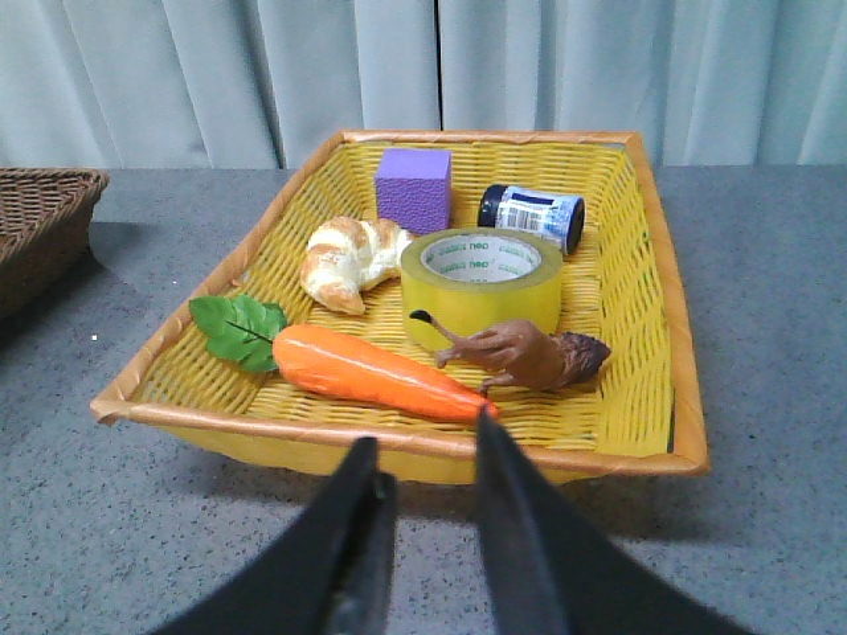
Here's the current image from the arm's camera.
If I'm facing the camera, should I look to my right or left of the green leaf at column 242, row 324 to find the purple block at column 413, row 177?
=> left
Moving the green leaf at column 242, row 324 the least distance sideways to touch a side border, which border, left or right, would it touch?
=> left
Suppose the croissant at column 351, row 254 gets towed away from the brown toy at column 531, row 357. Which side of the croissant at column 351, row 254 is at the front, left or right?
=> left
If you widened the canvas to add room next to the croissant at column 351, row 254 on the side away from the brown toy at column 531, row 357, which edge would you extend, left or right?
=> left
